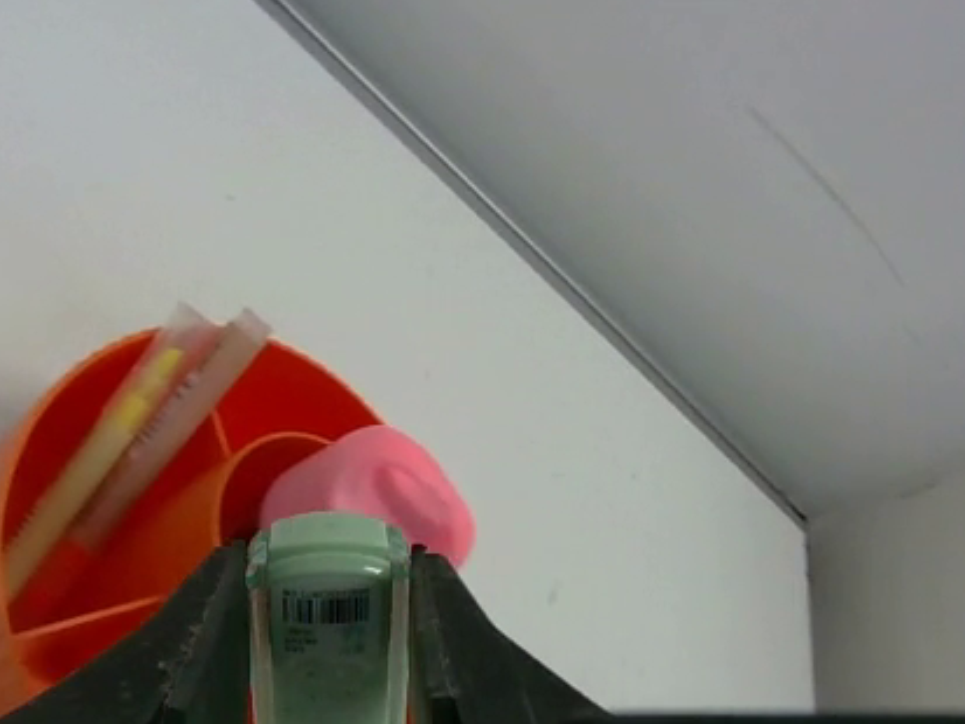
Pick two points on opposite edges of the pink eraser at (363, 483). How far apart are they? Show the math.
True size: about 4.1 cm
Edges: (290, 469), (462, 503)
Apparent size = sqrt((462 - 290)^2 + (503 - 469)^2) = 175 px
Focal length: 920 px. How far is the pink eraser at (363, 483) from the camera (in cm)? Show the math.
Distance = focal length * true size / apparent size = 920 * 4.1 / 175 = 21.6 cm
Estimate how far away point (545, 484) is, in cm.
52.7
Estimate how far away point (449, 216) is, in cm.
56.8
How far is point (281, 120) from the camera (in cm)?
49.2
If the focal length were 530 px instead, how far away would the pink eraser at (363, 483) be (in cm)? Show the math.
Distance = focal length * true size / apparent size = 530 * 4.1 / 175 = 12.4 cm
